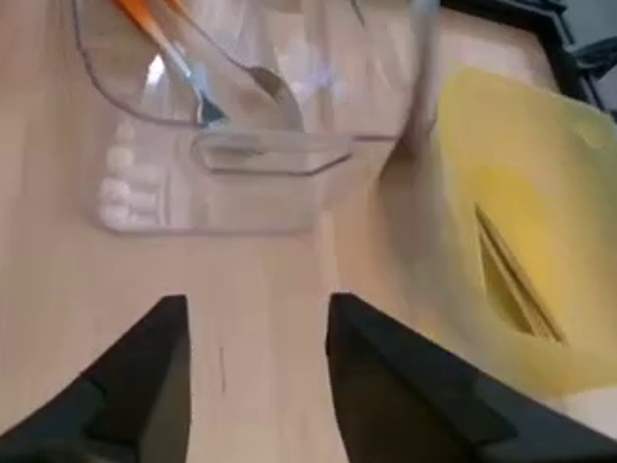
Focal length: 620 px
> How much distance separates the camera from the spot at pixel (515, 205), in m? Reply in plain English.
The spot at pixel (515, 205) sits 0.464 m from the camera.
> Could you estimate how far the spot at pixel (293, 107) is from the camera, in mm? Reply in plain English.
In this image, the depth of the spot at pixel (293, 107) is roughly 424 mm.
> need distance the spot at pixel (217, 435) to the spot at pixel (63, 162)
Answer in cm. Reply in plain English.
As the crow flies, the spot at pixel (217, 435) to the spot at pixel (63, 162) is 16.7 cm.
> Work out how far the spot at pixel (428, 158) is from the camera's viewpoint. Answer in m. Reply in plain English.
From where the picture was taken, the spot at pixel (428, 158) is about 0.437 m away.
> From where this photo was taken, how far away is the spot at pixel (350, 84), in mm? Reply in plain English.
The spot at pixel (350, 84) is at a depth of 462 mm.
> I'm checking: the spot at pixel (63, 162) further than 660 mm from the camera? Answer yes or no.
No
